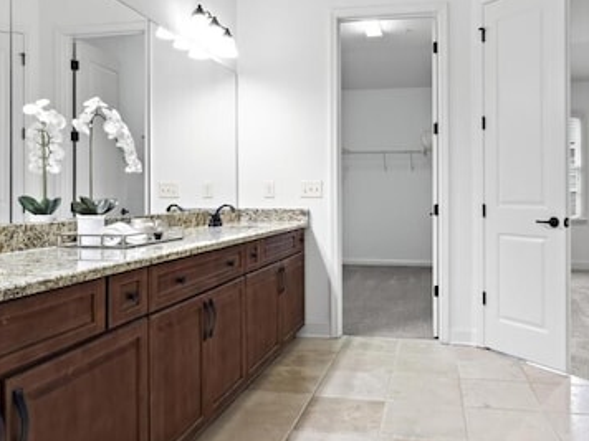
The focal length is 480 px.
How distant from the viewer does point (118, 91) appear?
2.41 metres

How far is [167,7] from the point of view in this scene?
2845 mm

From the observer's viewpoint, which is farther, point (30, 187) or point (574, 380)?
point (574, 380)

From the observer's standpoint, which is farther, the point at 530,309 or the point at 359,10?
the point at 359,10

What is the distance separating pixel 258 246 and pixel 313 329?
1166 mm

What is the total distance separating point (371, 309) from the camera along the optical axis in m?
4.26

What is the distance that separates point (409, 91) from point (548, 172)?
427 cm

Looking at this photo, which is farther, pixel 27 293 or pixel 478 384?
pixel 478 384

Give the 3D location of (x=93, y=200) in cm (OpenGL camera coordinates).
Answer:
(-86, 9, -220)

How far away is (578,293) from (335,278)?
3.00 m

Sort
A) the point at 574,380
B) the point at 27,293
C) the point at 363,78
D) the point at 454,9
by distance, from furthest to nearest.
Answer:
1. the point at 363,78
2. the point at 454,9
3. the point at 574,380
4. the point at 27,293

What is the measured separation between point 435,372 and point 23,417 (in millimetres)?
2167

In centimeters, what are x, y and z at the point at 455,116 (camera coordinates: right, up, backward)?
(112, 72, -315)

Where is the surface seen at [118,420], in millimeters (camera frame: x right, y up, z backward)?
(-500, -581, -1468)

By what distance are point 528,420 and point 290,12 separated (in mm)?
3030

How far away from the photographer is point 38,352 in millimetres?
1178

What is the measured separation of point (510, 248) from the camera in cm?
289

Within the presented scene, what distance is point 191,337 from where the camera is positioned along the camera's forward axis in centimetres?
188

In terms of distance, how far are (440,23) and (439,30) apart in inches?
1.7

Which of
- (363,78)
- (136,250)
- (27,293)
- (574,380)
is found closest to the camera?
(27,293)

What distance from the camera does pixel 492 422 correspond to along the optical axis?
2.08 metres

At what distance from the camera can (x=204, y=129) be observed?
3.20 metres

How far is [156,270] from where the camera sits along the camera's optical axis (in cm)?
165
